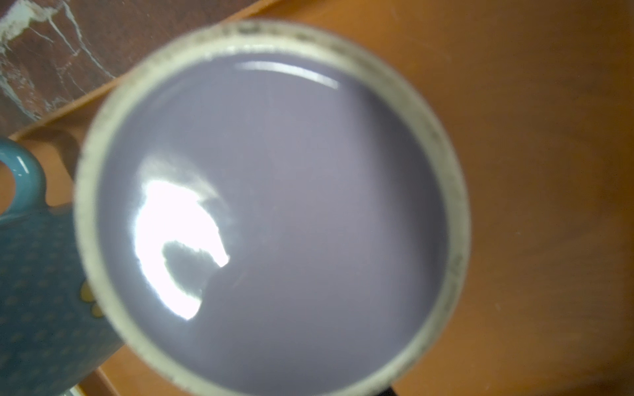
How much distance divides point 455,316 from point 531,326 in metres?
0.05

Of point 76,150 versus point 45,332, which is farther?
point 76,150

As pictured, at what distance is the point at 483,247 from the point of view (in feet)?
0.43

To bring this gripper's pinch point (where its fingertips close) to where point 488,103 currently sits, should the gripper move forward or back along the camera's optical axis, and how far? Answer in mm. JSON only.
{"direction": "forward", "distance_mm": 17}

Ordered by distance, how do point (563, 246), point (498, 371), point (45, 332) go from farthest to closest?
point (498, 371), point (563, 246), point (45, 332)

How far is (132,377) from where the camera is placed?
0.17 m

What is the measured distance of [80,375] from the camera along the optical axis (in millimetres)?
99

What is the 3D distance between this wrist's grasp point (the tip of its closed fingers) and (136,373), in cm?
16.8

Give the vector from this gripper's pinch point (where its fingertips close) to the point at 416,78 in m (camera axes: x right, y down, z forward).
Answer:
(0.055, -0.107, 0.016)

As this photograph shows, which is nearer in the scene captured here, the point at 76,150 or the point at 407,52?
the point at 407,52

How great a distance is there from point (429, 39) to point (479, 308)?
5.86 inches

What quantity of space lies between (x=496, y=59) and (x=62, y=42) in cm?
22.2

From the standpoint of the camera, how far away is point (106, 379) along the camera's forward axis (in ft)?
0.57

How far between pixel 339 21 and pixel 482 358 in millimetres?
211

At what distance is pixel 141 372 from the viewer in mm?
170

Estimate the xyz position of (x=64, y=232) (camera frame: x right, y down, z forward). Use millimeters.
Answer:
(-113, 14, 104)

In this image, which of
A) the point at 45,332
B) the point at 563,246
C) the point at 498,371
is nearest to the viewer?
the point at 45,332

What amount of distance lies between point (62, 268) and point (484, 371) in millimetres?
246

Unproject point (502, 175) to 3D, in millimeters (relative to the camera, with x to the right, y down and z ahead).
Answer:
(104, -12, 120)

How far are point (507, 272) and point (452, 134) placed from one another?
8.7 cm

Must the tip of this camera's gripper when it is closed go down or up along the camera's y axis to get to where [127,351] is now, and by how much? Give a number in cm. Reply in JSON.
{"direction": "down", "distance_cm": 5.6}

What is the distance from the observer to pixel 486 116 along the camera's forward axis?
0.11m

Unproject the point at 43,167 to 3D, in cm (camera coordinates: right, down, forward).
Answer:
(-15.8, -1.8, 13.3)

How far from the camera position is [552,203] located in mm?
122

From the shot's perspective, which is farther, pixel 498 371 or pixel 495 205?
pixel 498 371

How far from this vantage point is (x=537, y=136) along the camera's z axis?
11.4 cm

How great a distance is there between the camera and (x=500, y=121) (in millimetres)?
113
